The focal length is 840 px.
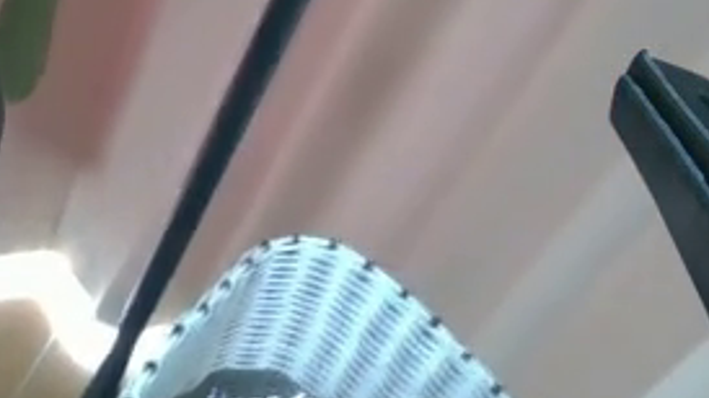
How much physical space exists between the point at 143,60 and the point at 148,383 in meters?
0.380

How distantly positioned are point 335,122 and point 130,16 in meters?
0.221

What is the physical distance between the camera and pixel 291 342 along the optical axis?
2.350 ft

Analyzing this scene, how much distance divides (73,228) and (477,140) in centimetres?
48.2

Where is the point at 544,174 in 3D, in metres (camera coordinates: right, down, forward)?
(0.180, -0.026, 0.843)

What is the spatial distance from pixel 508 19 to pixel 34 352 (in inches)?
25.89

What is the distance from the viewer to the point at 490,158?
2.747ft

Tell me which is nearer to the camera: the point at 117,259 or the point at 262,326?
the point at 262,326

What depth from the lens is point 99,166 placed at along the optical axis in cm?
90.2

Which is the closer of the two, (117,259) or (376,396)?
(376,396)

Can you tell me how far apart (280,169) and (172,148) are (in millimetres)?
117

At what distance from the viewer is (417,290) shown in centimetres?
95.0

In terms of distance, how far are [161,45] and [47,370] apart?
432 mm

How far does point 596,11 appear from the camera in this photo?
2.351 ft

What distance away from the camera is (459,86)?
78.2 cm

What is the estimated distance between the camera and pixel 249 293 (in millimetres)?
660

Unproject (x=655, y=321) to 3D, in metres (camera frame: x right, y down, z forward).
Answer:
(0.303, 0.122, 0.918)

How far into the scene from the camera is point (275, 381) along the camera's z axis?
72.8 cm

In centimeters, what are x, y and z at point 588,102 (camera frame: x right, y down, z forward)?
(20.5, -8.8, 77.4)

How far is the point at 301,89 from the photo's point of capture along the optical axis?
802mm
